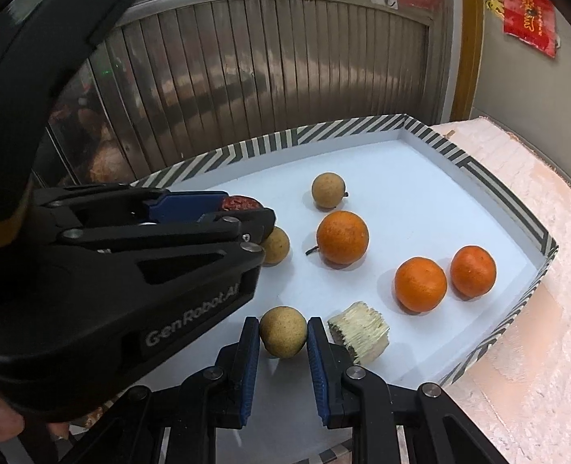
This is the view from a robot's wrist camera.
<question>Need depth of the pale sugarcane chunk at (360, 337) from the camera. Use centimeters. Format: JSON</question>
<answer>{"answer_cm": 9.8}</answer>
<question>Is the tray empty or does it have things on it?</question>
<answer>The tray has several items on it.</answer>
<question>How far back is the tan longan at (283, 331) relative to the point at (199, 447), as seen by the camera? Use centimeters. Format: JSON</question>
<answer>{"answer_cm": 6.4}</answer>
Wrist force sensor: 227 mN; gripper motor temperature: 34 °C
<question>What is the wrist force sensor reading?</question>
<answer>The wrist force sensor reads 227 mN.</answer>
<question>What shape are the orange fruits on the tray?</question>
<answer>They are round, like small balls.</answer>
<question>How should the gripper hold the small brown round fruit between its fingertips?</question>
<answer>Gently, without squeezing hard.</answer>
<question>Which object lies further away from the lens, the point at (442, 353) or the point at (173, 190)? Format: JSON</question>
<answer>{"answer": "point at (173, 190)"}</answer>
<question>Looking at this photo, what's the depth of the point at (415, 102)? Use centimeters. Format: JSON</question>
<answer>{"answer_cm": 48.7}</answer>
